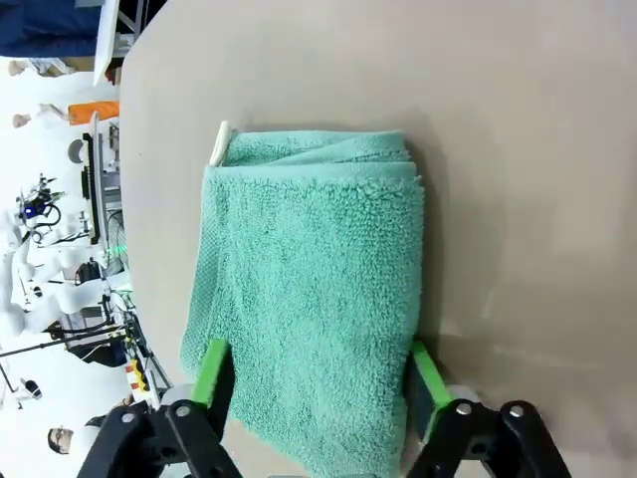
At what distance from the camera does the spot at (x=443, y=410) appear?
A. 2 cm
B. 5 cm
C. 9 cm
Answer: C. 9 cm
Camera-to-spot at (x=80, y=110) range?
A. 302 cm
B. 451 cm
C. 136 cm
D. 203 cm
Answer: A. 302 cm
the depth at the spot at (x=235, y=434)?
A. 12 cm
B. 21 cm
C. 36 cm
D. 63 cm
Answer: C. 36 cm
